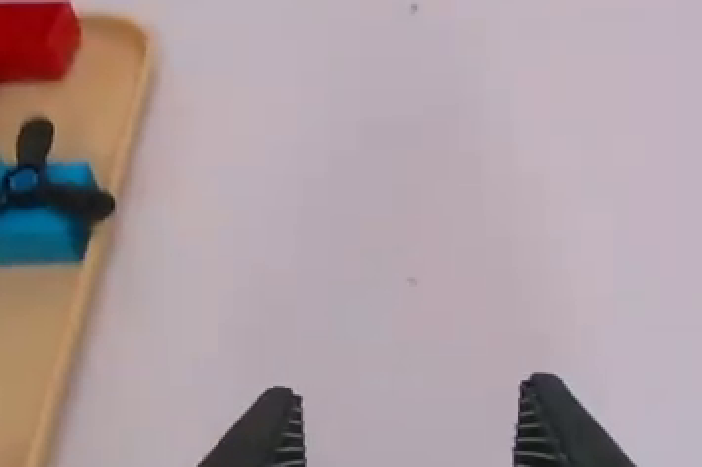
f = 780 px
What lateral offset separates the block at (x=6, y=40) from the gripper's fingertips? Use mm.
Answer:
The off-center distance of the block at (x=6, y=40) from the gripper centerline is 169 mm to the left.
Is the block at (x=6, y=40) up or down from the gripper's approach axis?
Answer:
In the end effector's frame, the vertical direction toward the block at (x=6, y=40) is down.
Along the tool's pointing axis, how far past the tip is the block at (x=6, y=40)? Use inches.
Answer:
The approach-axis offset between the TCP and the block at (x=6, y=40) is 9.4 in.
